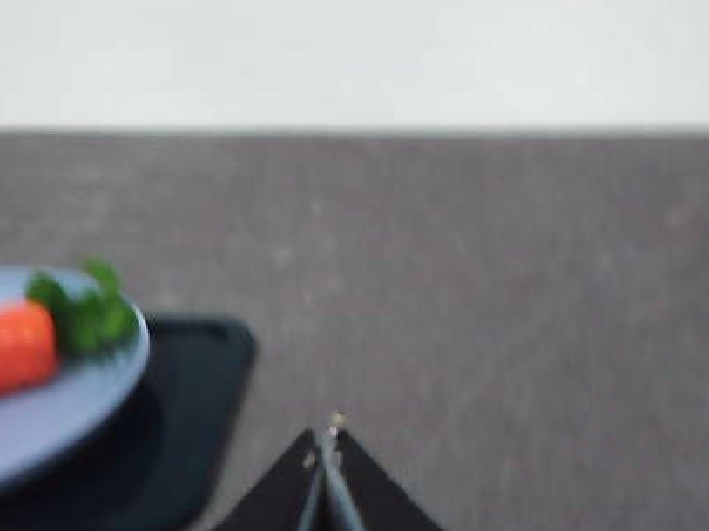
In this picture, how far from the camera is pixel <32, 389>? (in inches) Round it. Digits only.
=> 15
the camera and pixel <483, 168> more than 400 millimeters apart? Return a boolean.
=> True
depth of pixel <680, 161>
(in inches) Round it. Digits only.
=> 27
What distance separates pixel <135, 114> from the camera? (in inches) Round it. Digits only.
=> 31
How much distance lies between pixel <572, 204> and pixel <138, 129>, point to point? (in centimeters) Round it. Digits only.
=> 43
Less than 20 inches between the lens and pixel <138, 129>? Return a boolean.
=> False
